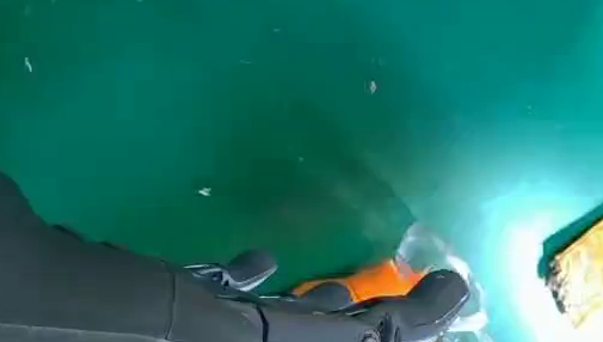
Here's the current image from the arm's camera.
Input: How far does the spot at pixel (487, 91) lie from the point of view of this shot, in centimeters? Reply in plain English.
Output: The distance from the camera to the spot at pixel (487, 91) is 25.2cm.
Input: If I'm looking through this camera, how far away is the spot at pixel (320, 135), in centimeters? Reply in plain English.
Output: The estimated depth of the spot at pixel (320, 135) from the camera is 23.5cm.
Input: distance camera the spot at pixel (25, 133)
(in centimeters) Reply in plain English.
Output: From where the picture was taken, the spot at pixel (25, 133) is about 19.0cm away.
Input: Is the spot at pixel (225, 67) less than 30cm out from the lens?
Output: yes
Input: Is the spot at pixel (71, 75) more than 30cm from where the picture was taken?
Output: no
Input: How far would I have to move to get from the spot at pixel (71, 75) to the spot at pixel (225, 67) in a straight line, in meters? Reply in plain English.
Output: The direct distance between the spot at pixel (71, 75) and the spot at pixel (225, 67) works out to 0.054m.
